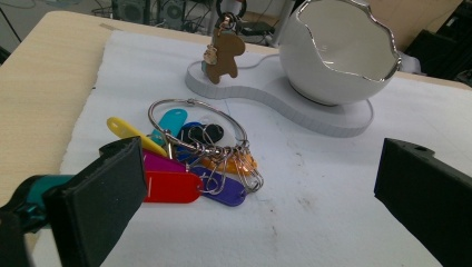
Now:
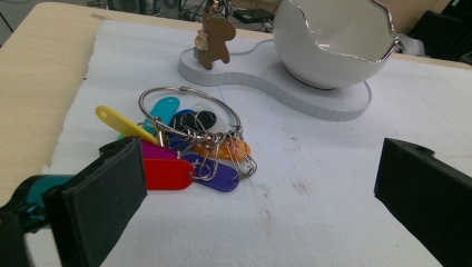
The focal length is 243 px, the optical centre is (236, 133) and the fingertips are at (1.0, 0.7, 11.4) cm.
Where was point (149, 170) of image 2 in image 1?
[158, 183]
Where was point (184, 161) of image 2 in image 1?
[192, 174]
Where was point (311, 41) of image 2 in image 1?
[316, 59]
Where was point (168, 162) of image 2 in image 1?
[176, 175]
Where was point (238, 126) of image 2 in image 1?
[245, 140]
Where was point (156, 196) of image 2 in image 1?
[163, 209]
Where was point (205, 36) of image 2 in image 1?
[214, 50]
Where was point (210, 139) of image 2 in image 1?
[218, 153]
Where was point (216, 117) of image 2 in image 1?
[223, 131]
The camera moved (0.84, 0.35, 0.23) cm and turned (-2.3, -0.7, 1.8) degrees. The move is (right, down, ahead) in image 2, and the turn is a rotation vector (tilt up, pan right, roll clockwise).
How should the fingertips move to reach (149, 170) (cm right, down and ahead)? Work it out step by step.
Match in image 1: (158, 183)
Lens distortion: small
Corrected for the turn = (158, 183) rotated by (2.3, 0.7, -1.8) degrees = (163, 175)
Disparity in x = 163 - 149 = 14 px
Pixels from centre = 163 - 236 = -73 px
Depth = (focal length * move right - pixels from centre * move ahead) / disparity = (243 * 0.84 - (-73) * 0.23) / 14 = (204.12 - (-16.79)) / 14 = 220.91 / 14 = 15.8 cm
Right of the camera = (x - centre x) * depth / focal length = (149 - 236) * 15.8 / 243 = -5.7 cm
Down from the camera = (y - centre y) * depth / focal length = (170 - 133) * 15.8 / 243 = 2.4 cm
Offset = (right, down, depth) - fingertips = (-5.7, 2.4, 15.8) - (1.0, 0.7, 11.4) = (-6.7, 1.7, 4.4) cm
Would the fingertips close on that exact spot? no
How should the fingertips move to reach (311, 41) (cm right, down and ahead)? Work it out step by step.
Match in image 1: (316, 59)
Lens distortion: small
Corrected for the turn = (316, 59) rotated by (2.3, 0.7, -1.8) degrees = (318, 45)
Disparity in x = 318 - 311 = 7 px, too small to triangulate
Depth ~ 23.5 cm
Right of the camera = (x - centre x) * depth / focal length = (311 - 236) * 23.5 / 243 = 7.3 cm
Down from the camera = (y - centre y) * depth / focal length = (41 - 133) * 23.5 / 243 = -8.9 cm
Offset = (right, down, depth) - fingertips = (7.3, -8.9, 23.5) - (1.0, 0.7, 11.4) = (6.3, -9.6, 12.1) cm
Would the fingertips close on that exact spot? no
